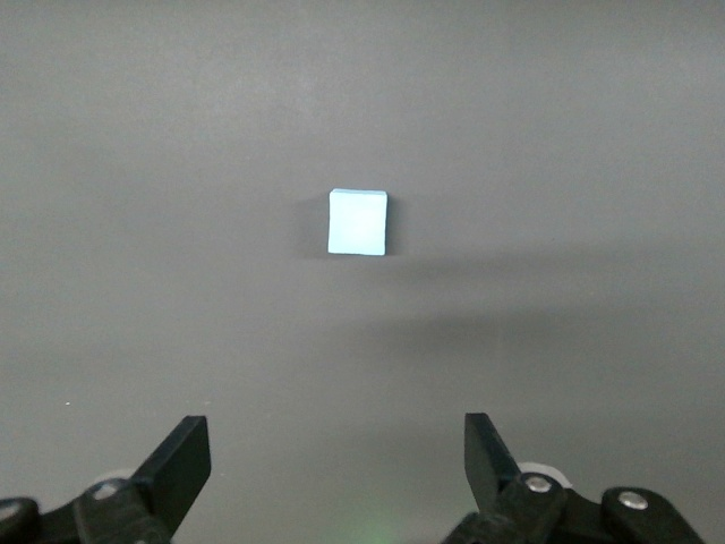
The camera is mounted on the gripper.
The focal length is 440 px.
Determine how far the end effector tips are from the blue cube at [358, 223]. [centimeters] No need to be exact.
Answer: 31cm.
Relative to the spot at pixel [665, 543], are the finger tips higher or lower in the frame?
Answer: Higher.
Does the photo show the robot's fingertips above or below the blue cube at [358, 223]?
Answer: Below.
